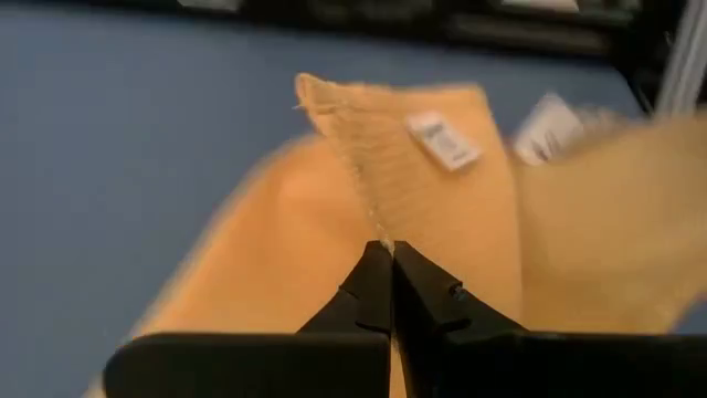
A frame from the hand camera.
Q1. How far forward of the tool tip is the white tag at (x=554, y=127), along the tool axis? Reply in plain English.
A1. The axial distance from the jaws to the white tag at (x=554, y=127) is 8.7 inches.

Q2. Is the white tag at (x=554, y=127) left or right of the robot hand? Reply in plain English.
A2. The white tag at (x=554, y=127) lies to the gripper's right.

